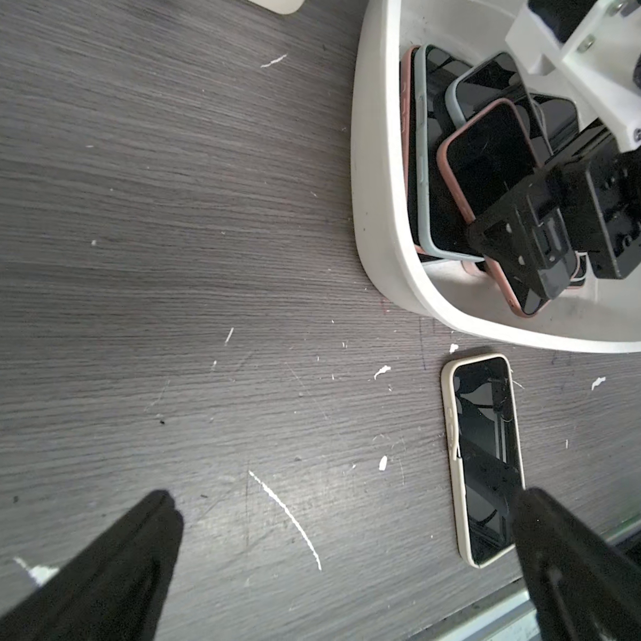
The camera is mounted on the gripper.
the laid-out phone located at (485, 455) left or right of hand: right
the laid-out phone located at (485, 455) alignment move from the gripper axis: right: 120mm, down: 145mm
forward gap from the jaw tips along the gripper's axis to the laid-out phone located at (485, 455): 150mm
